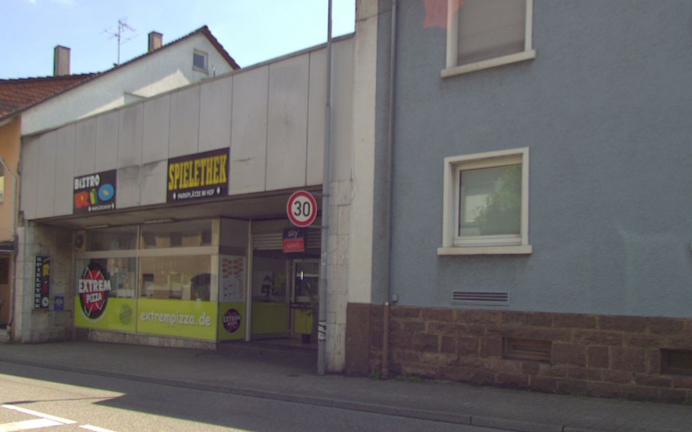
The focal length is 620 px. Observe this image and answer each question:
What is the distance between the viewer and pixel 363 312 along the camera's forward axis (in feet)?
33.9

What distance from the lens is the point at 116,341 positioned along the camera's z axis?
1691 centimetres

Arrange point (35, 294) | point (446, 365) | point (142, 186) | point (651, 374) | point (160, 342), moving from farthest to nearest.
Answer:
point (35, 294) > point (160, 342) > point (142, 186) > point (446, 365) > point (651, 374)

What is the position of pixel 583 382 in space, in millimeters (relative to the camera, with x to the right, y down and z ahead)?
(3112, 2144, 8351)

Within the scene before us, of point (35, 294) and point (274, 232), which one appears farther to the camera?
point (35, 294)

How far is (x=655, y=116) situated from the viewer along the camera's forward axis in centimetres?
833

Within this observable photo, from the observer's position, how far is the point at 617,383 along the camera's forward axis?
320 inches

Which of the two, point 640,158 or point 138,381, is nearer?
point 640,158

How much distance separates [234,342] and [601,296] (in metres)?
9.11

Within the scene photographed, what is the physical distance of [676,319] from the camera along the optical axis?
7.82 metres

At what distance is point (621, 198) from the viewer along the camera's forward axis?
8404mm

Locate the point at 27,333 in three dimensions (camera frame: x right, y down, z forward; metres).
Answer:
(-9.48, 3.37, 17.51)

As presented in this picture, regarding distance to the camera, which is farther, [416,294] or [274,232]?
[274,232]

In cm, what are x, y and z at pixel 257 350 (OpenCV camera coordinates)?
(-199, 294, 1366)

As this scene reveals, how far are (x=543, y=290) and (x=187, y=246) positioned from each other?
40.8 feet

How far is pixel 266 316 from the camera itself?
1599 centimetres

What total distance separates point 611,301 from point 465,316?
6.50 ft

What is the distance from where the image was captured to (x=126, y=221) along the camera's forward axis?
645 inches

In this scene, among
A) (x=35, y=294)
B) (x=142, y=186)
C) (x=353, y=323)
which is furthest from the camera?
(x=35, y=294)

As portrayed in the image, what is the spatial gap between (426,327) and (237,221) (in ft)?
22.9

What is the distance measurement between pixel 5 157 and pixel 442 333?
15832mm

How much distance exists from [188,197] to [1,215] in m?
9.14

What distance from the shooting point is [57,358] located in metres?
14.6
